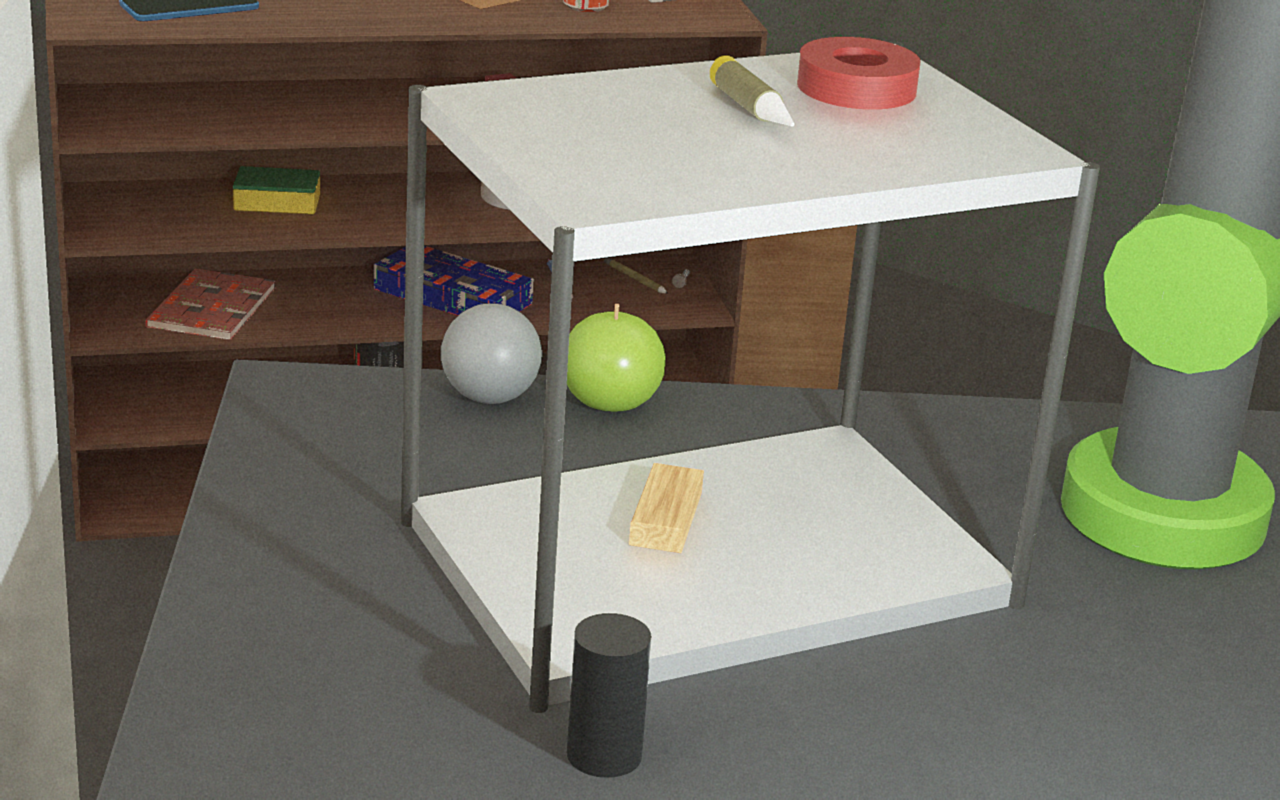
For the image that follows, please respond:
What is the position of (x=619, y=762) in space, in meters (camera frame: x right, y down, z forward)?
(-0.010, 0.185, 1.146)

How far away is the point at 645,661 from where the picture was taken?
1127mm

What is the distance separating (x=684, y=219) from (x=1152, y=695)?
0.395m

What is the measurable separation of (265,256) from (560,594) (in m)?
1.927

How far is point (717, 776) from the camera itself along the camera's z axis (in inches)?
45.51

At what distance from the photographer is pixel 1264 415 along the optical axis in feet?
5.128

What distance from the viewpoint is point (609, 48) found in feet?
10.122

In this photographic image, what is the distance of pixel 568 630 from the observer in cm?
123.7

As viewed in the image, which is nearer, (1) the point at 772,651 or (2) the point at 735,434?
(1) the point at 772,651

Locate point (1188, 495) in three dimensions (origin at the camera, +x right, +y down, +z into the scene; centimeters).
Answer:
(33.6, 5.9, 137.4)

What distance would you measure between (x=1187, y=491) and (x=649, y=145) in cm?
42.8

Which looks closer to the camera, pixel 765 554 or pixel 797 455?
pixel 765 554

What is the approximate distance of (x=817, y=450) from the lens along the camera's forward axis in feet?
4.724

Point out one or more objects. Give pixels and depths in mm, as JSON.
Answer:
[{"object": "ball", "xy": [491, 353], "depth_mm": 1461}]

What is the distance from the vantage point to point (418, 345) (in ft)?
4.264

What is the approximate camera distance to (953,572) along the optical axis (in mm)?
1318

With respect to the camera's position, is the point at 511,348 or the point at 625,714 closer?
the point at 625,714

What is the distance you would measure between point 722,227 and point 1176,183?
1.110ft
